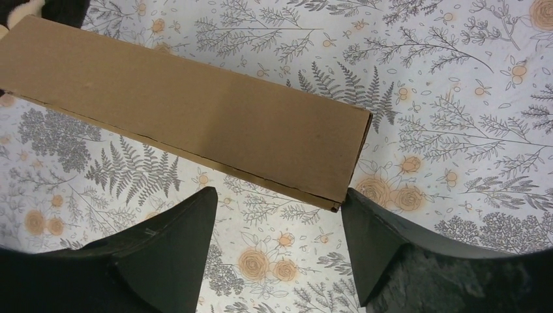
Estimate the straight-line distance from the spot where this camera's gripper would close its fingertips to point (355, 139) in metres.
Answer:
0.05

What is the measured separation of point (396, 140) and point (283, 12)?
0.21m

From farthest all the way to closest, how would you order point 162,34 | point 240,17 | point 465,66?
point 162,34
point 240,17
point 465,66

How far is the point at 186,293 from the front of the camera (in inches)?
4.21

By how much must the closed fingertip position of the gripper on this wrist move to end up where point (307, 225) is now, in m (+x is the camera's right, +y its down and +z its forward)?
(0.035, 0.062, 0.197)

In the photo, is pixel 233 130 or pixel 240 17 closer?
pixel 233 130

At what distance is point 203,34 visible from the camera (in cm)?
37.2

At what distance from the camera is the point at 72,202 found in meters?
0.42

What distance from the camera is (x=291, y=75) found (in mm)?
348

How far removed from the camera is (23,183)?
439mm

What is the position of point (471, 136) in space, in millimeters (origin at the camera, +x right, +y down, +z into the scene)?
(211, -25, 307)

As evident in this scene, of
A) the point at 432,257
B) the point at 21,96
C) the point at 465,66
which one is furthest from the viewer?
the point at 465,66

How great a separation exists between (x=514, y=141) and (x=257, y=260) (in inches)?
12.71

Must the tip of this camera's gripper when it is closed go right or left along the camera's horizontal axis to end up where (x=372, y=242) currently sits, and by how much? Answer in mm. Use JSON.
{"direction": "right", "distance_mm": 34}

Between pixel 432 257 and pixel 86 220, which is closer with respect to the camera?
pixel 432 257

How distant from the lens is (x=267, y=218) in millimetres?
357

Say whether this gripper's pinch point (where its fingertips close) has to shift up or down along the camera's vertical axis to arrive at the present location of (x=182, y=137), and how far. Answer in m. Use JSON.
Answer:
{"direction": "up", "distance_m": 0.031}

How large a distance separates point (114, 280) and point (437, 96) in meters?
0.34

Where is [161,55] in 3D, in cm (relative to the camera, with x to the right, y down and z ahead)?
(-7.7, -6.8, 18.2)

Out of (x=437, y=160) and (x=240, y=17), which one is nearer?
(x=437, y=160)

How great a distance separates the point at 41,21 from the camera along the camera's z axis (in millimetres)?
199

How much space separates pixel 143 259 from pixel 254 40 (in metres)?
0.34

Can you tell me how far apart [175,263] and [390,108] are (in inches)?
11.70

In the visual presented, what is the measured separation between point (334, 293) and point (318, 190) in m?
0.25

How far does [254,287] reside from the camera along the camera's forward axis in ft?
1.19

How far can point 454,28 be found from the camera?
0.31m

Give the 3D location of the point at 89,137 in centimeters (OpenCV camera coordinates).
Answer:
(-28.1, -3.3, 41.2)
